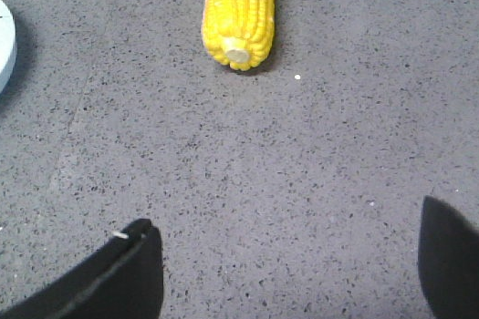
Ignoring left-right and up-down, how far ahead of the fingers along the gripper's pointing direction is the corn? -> 21.5 centimetres
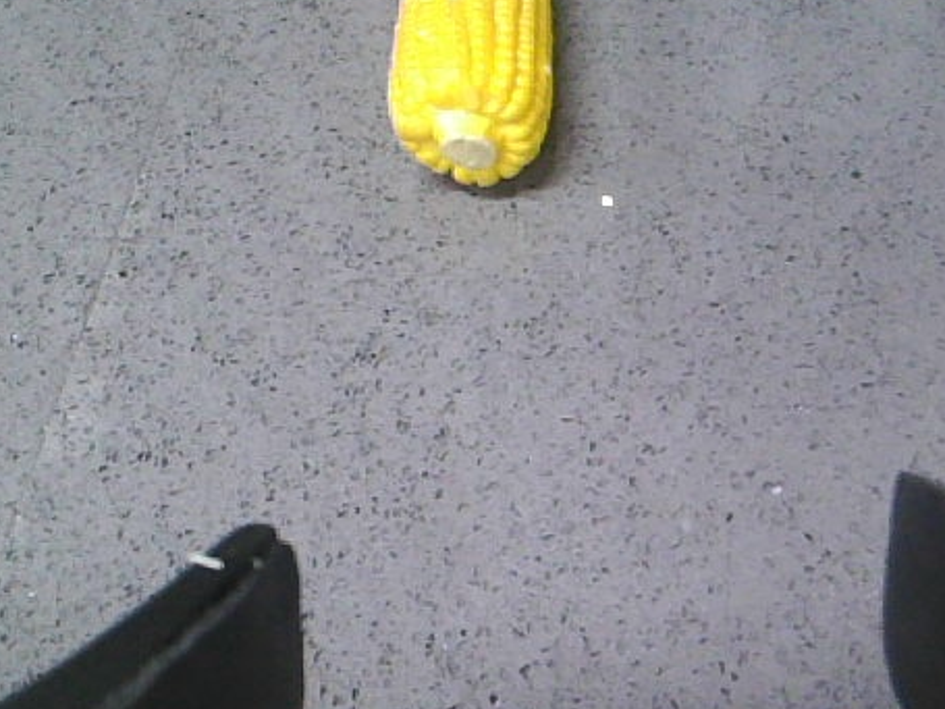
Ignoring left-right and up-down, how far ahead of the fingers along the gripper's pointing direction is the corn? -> 21.9 centimetres
